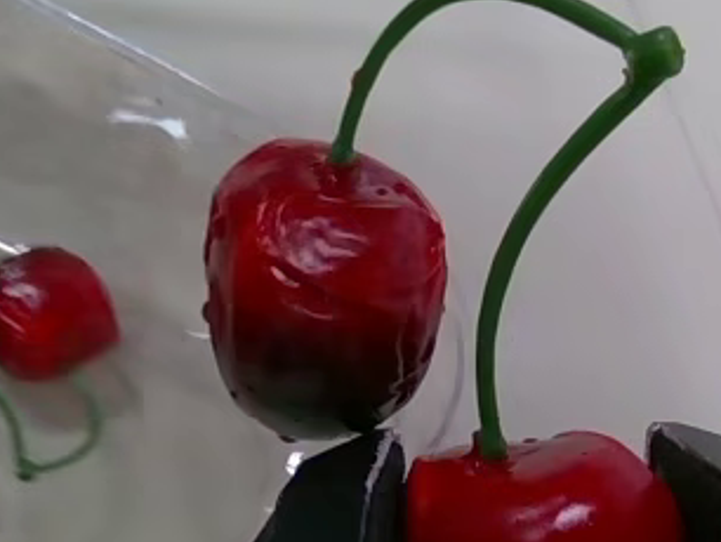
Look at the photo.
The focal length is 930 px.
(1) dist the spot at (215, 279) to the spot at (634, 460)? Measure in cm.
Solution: 4.5
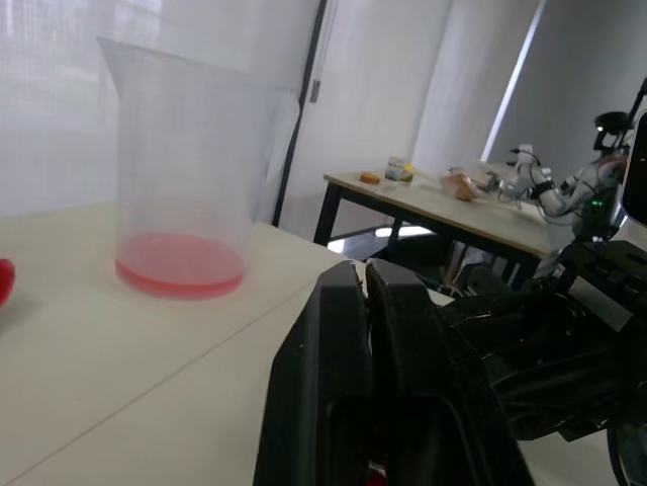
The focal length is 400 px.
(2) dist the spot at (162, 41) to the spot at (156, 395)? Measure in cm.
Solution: 78.3
